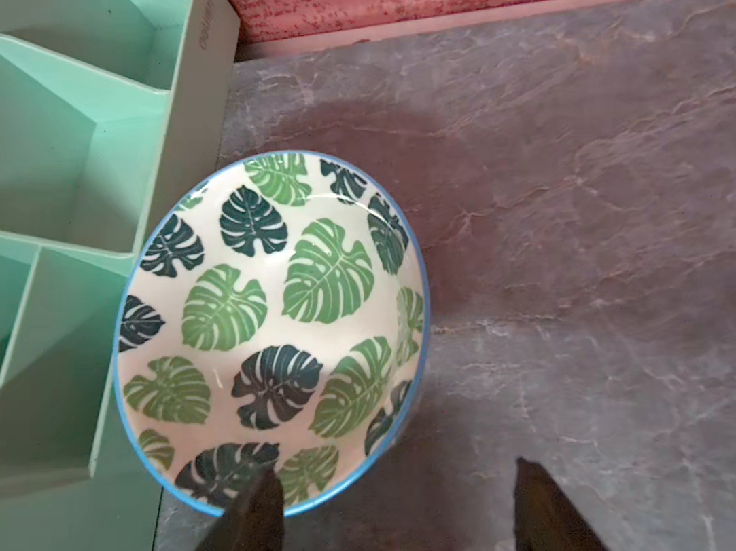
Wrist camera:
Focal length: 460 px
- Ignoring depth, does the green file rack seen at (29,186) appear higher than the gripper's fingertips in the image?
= yes
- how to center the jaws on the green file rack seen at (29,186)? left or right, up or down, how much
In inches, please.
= left 6.7 and up 0.4
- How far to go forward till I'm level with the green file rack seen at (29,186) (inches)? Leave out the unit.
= 5.4
